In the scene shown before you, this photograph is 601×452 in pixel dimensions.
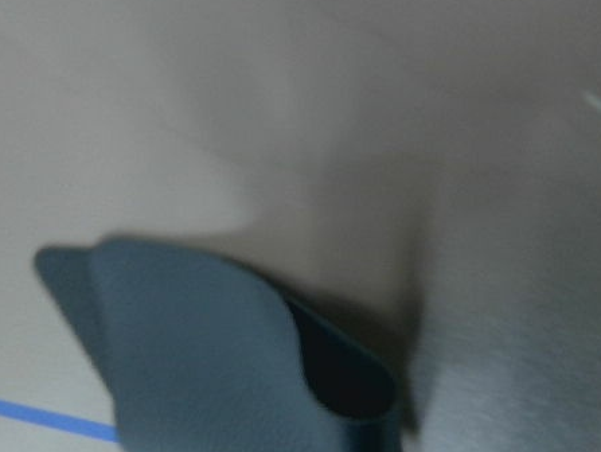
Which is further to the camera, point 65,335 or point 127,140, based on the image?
point 65,335

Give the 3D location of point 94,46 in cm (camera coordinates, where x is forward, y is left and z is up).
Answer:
(11.8, 3.9, 3.4)

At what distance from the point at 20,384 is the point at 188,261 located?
0.103 meters

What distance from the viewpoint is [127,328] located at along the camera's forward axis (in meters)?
0.161

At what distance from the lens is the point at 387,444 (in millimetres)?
147

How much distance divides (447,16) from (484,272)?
0.172ft

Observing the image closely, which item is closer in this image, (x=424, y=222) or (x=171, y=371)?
(x=424, y=222)

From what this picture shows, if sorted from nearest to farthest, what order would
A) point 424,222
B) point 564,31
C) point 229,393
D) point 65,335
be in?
point 564,31
point 424,222
point 229,393
point 65,335

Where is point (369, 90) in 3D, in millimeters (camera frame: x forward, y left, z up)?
(106, -12, 23)

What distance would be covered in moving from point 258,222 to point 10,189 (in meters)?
0.064

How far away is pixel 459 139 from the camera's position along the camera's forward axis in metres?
0.107

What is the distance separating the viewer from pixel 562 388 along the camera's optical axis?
0.135 metres

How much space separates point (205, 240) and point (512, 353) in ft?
0.238

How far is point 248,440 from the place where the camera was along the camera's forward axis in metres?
0.159

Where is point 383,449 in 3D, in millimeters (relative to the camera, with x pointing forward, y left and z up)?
(147, -20, -53)

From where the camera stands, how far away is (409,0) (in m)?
0.095

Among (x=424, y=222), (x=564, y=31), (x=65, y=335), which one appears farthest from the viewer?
(x=65, y=335)

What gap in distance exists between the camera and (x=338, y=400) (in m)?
0.146

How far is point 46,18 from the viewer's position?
4.61 inches

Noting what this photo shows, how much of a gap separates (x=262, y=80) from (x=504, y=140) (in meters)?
0.044

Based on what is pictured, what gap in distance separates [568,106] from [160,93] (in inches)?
2.89

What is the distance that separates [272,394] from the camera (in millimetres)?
150

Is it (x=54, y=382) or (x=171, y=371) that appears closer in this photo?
(x=171, y=371)
